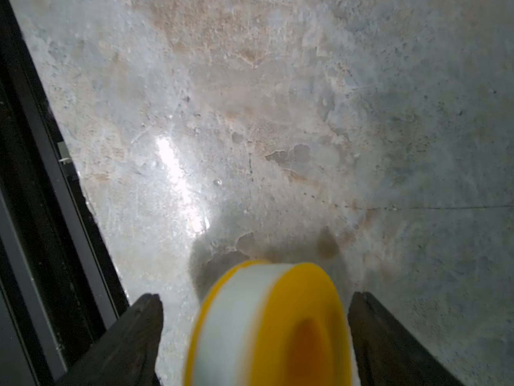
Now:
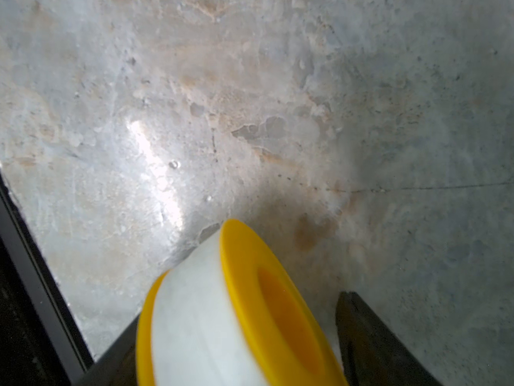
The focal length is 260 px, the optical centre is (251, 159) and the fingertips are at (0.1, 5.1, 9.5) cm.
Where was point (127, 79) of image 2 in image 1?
[182, 112]
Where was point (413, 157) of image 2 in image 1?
[421, 180]
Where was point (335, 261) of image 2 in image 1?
[353, 269]
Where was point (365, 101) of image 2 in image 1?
[378, 133]
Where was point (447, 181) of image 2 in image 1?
[453, 202]
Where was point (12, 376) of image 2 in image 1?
[77, 354]
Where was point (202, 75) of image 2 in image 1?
[242, 110]
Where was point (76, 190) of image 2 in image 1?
[139, 201]
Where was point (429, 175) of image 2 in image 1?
[436, 196]
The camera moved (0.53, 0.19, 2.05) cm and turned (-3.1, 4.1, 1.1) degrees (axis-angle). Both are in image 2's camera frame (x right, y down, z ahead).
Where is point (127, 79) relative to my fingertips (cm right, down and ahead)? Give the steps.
Same point in image 1: (182, 112)
Lens distortion: small
Corrected for the turn = (182, 112) rotated by (3.1, -4.1, -1.1) degrees = (160, 98)
Parallax in x = 160 - 127 = 33 px
Pixels from centre = 160 - 251 = -91 px
Depth = (focal length · move right - pixels from centre · move ahead) / parallax = (260 · 0.53 - (-91) · 2.05) / 33 = (137.8 - (-186.55)) / 33 = 324.35 / 33 = 9.8 cm
Right of the camera ≈ -4.7 cm
Down from the camera ≈ -2.8 cm
From the fingertips = (right, down, depth) - fingertips = (-4.7, -2.8, 9.8) - (0.1, 5.1, 9.5) = (-4.8, -7.9, 0.3) cm
Is that point where the fingertips would close? no
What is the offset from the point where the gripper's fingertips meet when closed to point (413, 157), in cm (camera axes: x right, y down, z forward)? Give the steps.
Same point in image 1: (421, 180)
Lens distortion: small
Corrected for the turn = (421, 180) rotated by (3.1, -4.1, -1.1) degrees = (395, 162)
Parallax in x = 395 - 413 = -18 px
Pixels from centre = 395 - 251 = 144 px
Depth = (focal length · move right - pixels from centre · move ahead) / parallax = (260 · 0.53 - 144 · 2.05) / (-18) = (137.8 - 295.2) / (-18) = -157.4 / (-18) = 8.7 cm
Right of the camera = (x - centre x) · depth / focal length = (413 - 251) · 8.7 / 260 = 5.4 cm
Down from the camera = (y - centre y) · depth / focal length = (157 - 159) · 8.7 / 260 = -0.1 cm
From the fingertips = (right, down, depth) - fingertips = (5.4, -0.1, 8.7) - (0.1, 5.1, 9.5) = (5.3, -5.2, -0.8) cm
Is that point where the fingertips would close? no
